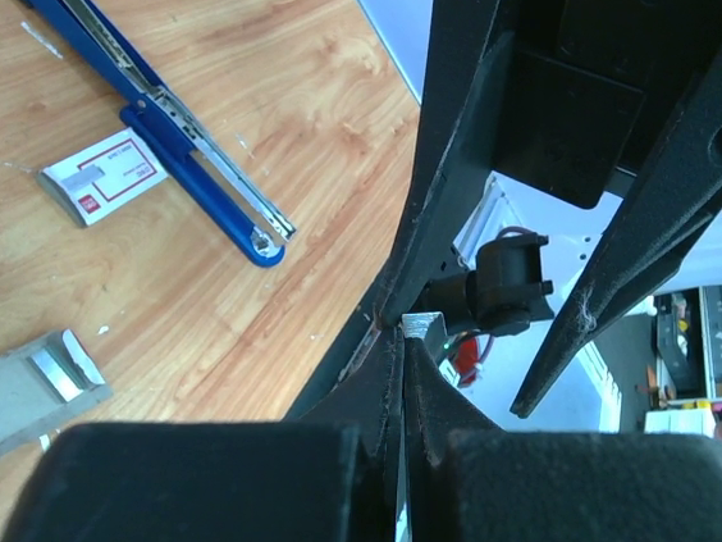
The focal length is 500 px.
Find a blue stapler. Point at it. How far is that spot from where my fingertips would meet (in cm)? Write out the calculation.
Where the fingertips would meet: pixel (402, 342), depth ≈ 14.9 cm
Blue stapler: pixel (193, 147), depth ≈ 34.9 cm
Forward = object depth − fingertip depth = 34.9 − 14.9 = 20.0 cm
Right of the fingertips ≈ -14.7 cm
Down from the fingertips ≈ -11.1 cm
Straight-line distance = √(forward² + right² + down²) = √(20.0² + (-14.7)² + (-11.1)²) = 27.2 cm
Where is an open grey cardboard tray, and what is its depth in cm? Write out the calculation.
Pixel: (45, 383)
Edges: (11, 351), (50, 430)
Apparent span = √((50 − 11)² + (430 − 351)²) = 88 px
Real span ≈ 4.7 cm
Depth = focal length × real span ÷ apparent span = 500 × 4.7 ÷ 88 = 26.7 cm
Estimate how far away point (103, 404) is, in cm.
29.2
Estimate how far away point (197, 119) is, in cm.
35.3
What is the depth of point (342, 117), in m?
0.529
